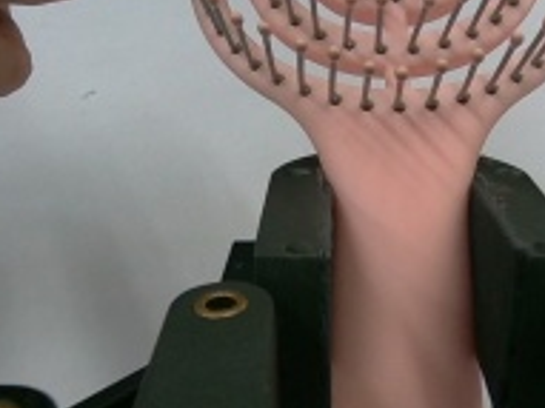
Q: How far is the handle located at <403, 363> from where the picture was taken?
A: 3.6 in.
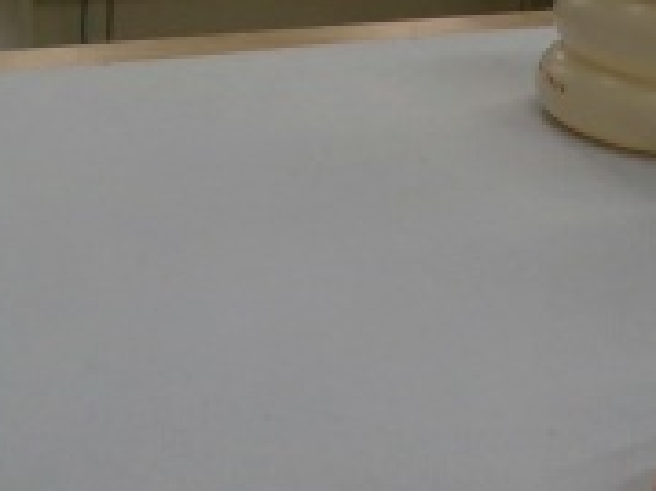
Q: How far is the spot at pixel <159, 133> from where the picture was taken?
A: 13.9 in.
